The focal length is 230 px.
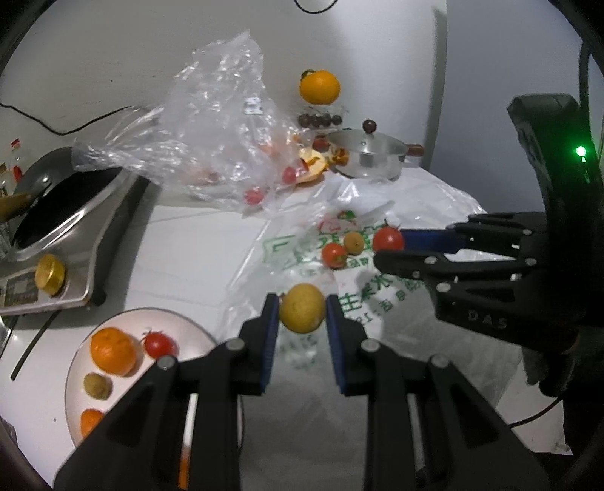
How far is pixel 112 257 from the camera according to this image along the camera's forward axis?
0.248m

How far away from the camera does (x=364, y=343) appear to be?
0.078 meters

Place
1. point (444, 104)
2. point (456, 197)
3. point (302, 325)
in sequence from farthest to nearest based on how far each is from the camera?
point (444, 104) → point (456, 197) → point (302, 325)

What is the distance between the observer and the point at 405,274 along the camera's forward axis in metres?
0.138

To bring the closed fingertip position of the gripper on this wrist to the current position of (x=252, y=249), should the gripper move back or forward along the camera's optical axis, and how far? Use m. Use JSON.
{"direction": "forward", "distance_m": 0.091}

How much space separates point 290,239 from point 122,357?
0.652ft

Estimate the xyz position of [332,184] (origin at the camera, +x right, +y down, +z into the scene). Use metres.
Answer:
(0.033, -0.061, 0.233)

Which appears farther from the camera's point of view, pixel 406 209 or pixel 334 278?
pixel 406 209

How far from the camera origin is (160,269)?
0.809ft

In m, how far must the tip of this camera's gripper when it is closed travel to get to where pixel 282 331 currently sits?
0.077

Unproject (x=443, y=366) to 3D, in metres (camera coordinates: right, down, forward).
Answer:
(0.050, 0.042, 0.061)

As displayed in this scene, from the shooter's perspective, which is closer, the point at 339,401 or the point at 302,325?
the point at 302,325

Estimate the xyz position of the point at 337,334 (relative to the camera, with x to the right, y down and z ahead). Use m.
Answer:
(0.015, 0.037, 0.089)

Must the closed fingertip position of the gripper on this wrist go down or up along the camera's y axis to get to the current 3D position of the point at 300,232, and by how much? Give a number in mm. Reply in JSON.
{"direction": "up", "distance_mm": 47}

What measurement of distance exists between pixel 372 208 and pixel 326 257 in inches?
3.19

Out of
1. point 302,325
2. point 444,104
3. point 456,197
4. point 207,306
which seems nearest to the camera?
point 302,325

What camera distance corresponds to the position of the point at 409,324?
195mm

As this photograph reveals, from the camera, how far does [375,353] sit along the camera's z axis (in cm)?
7.3

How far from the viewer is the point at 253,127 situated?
309 mm

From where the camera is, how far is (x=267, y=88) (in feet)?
1.643

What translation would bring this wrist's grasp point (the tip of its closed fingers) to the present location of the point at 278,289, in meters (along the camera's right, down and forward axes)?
(-0.021, 0.010, 0.094)

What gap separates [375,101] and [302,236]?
2.112 feet

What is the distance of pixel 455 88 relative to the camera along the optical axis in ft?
1.366

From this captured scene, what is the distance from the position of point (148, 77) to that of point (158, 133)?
9.50 inches

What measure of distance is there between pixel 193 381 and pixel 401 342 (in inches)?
7.04

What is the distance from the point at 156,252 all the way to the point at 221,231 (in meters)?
0.097

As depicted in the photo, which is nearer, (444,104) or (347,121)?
(444,104)
